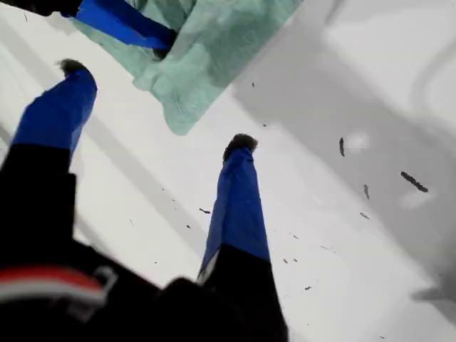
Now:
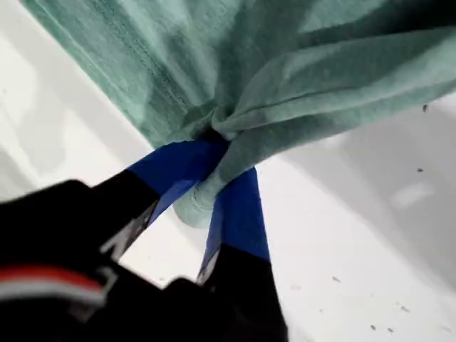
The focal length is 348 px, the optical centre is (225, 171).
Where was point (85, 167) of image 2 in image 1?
[96, 179]
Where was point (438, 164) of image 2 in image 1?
[267, 110]
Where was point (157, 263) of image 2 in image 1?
[152, 257]
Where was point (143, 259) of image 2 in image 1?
[143, 256]
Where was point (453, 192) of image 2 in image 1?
[281, 126]
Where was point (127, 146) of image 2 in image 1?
[119, 153]
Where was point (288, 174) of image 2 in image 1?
[204, 143]
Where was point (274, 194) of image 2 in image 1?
[202, 161]
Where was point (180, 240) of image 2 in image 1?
[162, 227]
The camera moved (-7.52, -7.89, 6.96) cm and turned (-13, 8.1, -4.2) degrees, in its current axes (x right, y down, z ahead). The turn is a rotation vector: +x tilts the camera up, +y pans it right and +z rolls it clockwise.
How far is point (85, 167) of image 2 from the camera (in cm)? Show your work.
Same point in image 1: (96, 179)
Lens distortion: small
With the camera's turn undone = (96, 179) rotated by (13, -8.1, 4.2) degrees = (35, 84)
Parallax in y = 84 − 167 = -83 px
Pixels from centre = 84 − 171 = -87 px
Depth = (focal length × move down − pixels from centre × move ahead) / parallax = (348 × (-7.89) − (-87) × 6.96) / (-83) = (-2745.72 − (-605.52)) / (-83) = -2140.2 / (-83) = 25.8 cm
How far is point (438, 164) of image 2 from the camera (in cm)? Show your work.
Same point in image 1: (267, 110)
Lens distortion: small
With the camera's turn undone = (267, 110) rotated by (13, -8.1, 4.2) degrees = (226, 26)
Parallax in x = 226 − 438 = -212 px
Pixels from centre = 226 − 225 = 1 px
Depth = (focal length × move right − pixels from centre × move ahead) / parallax = (348 × (-7.52) − 1 × 6.96) / (-212) = (-2616.96 − 6.96) / (-212) = -2623.92 / (-212) = 12.4 cm
